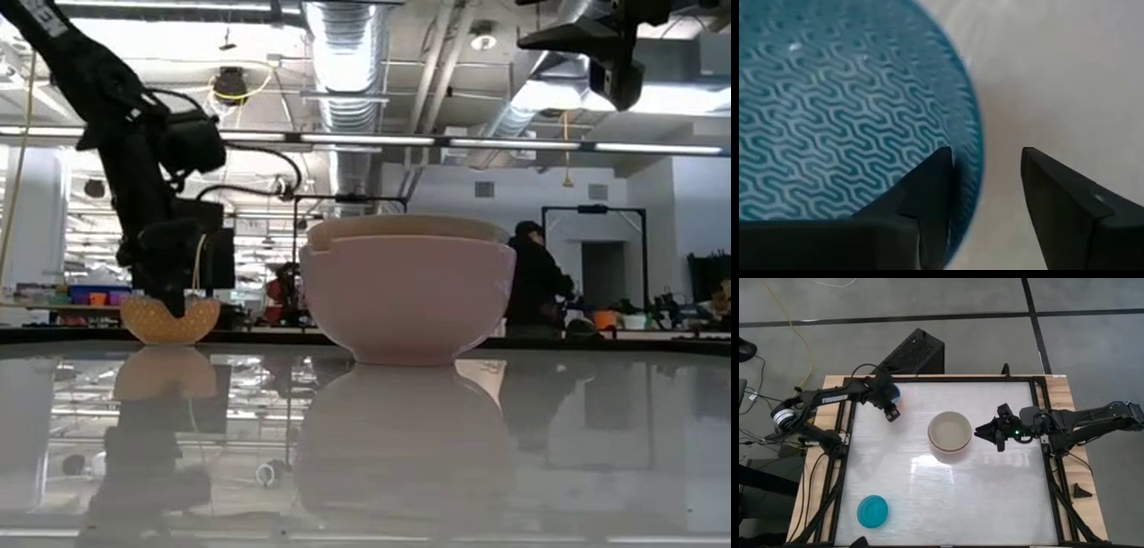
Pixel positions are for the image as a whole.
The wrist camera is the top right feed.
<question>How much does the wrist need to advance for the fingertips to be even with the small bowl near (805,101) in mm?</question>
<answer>17 millimeters</answer>
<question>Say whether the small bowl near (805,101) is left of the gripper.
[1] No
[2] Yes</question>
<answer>[2] Yes</answer>
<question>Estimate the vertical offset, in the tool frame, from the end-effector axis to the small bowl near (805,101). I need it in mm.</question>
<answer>up: 19 millimeters</answer>
